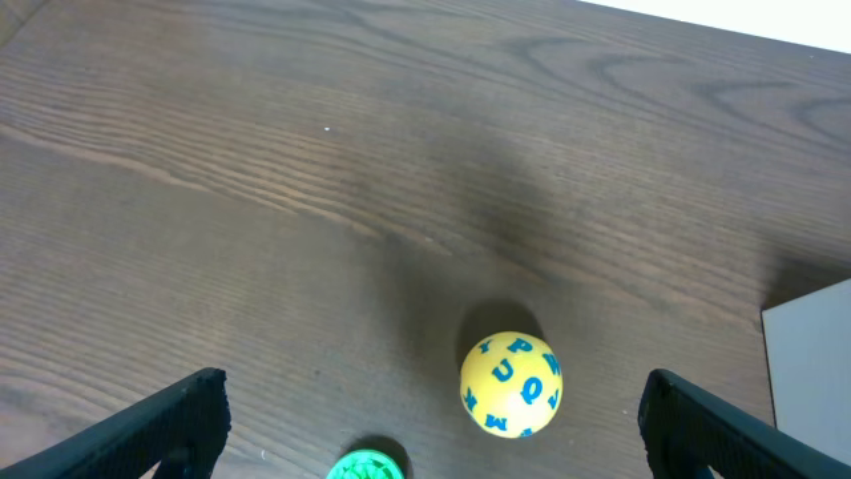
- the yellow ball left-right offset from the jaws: Right: 4.9 cm
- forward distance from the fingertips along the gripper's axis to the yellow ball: 12.4 cm
